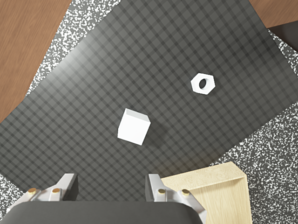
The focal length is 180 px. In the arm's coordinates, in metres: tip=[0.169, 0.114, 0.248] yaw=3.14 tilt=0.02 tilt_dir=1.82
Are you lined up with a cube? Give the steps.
Cube: pixel (133, 126)
Where the gripper would land: (120, 104)
Error right in the picture ≈ 0.028 m
Error up in the picture ≈ -0.033 m
Picture right, in the arm's axes = (cos(yaw), sin(yaw)) = (cos(3.14), sin(3.14)) = (-1.000, 0.002)
Picture up, in the arm's axes = (-sin(yaw), cos(yaw)) = (-0.002, -1.000)
Move = error right × picture right + error up × picture up = 0.028 × (-1.000, 0.002) + (-0.033) × (-0.002, -1.000) = (-0.028, 0.033) m
Goal = tip + move = (0.169, 0.114) + (-0.028, 0.033) = (0.141, 0.147) m
Distance to move = √((-0.028)² + 0.033²) = 0.043 m
Lined up (within 0.02 m)? 0.043 ≥ 0.02, so no
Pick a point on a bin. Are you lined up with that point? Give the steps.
Bin: pixel (217, 196)
Where the gripper would land: (120, 104)
Error right in the picture ≈ 0.250 m
Error up in the picture ≈ -0.241 m
Picture right, in the arm's axes = (cos(yaw), sin(yaw)) = (cos(3.14), sin(3.14)) = (-1.000, 0.002)
Picture up, in the arm's axes = (-sin(yaw), cos(yaw)) = (-0.002, -1.000)
Move = error right × picture right + error up × picture up = 0.250 × (-1.000, 0.002) + (-0.241) × (-0.002, -1.000) = (-0.250, 0.241) m
Goal = tip + move = (0.169, 0.114) + (-0.250, 0.241) = (-0.081, 0.355) m
Distance to move = √((-0.250)² + 0.241²) = 0.347 m
Lined up (within 0.02 m)? 0.347 ≥ 0.02, so no
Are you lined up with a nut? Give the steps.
Nut: pixel (207, 86)
Where the gripper would land: (120, 104)
Error right in the picture ≈ 0.187 m
Error up in the picture ≈ 0.044 m
Picture right, in the arm's axes = (cos(yaw), sin(yaw)) = (cos(3.14), sin(3.14)) = (-1.000, 0.002)
Picture up, in the arm's axes = (-sin(yaw), cos(yaw)) = (-0.002, -1.000)
Move = error right × picture right + error up × picture up = 0.187 × (-1.000, 0.002) + 0.044 × (-0.002, -1.000) = (-0.187, -0.044) m
Goal = tip + move = (0.169, 0.114) + (-0.187, -0.044) = (-0.018, 0.070) m
Distance to move = √((-0.187)² + (-0.044)²) = 0.192 m
Lined up (within 0.02 m)? 0.192 ≥ 0.02, so no
